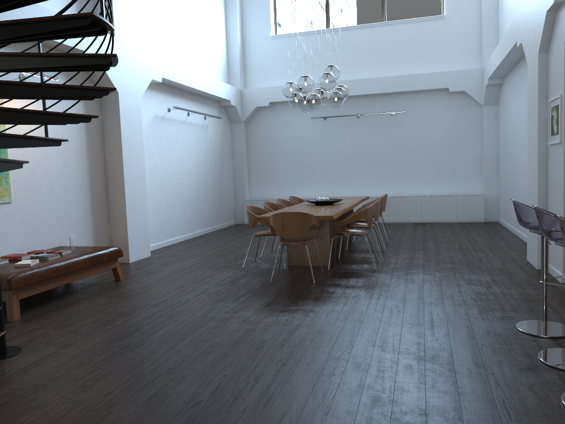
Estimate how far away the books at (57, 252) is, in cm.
561.9
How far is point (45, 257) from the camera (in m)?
5.329
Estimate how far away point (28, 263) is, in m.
5.014
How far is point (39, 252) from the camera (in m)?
5.703
